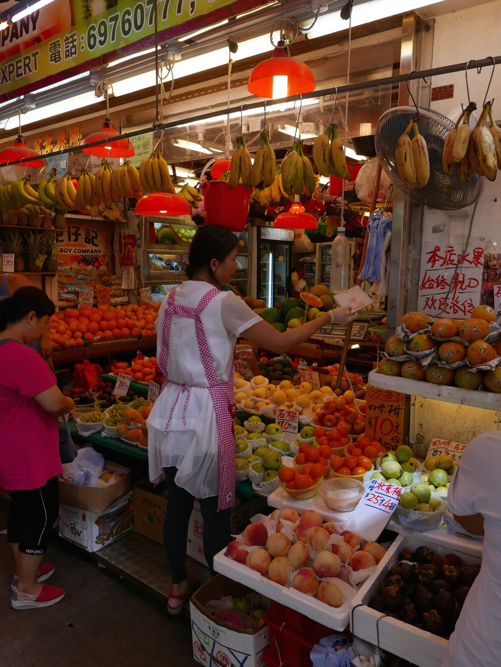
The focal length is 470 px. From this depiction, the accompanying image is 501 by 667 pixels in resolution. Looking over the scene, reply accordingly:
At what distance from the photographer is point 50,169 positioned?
20.1 feet

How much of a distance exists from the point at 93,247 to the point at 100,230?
1.08 ft

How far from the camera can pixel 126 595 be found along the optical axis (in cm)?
302

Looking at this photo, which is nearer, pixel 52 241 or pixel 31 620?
pixel 31 620

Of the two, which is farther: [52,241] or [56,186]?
[52,241]

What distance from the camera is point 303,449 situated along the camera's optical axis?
269 centimetres

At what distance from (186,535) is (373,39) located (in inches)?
137

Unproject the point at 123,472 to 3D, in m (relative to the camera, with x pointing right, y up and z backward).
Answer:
(-0.94, -1.03, -3.51)

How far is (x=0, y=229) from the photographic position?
6.49 metres

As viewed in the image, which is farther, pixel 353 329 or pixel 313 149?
pixel 353 329

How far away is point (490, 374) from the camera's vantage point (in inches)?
80.3

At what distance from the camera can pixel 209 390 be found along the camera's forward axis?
246 cm

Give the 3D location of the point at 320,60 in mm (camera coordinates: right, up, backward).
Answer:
(543, 2125, -3707)

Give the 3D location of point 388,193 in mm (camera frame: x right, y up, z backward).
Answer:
(865, 881, -2977)

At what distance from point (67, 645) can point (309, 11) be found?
3.87 m

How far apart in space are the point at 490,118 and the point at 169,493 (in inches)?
93.1

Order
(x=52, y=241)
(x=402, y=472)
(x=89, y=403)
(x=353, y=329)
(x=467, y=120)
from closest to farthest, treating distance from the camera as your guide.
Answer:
(x=467, y=120)
(x=402, y=472)
(x=89, y=403)
(x=353, y=329)
(x=52, y=241)

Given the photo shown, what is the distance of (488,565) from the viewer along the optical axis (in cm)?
131

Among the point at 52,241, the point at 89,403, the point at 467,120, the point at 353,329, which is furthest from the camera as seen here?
the point at 52,241

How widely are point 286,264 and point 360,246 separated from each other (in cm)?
235

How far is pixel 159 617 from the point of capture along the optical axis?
2826mm

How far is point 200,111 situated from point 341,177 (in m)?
2.71

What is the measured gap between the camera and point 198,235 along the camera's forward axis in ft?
8.20
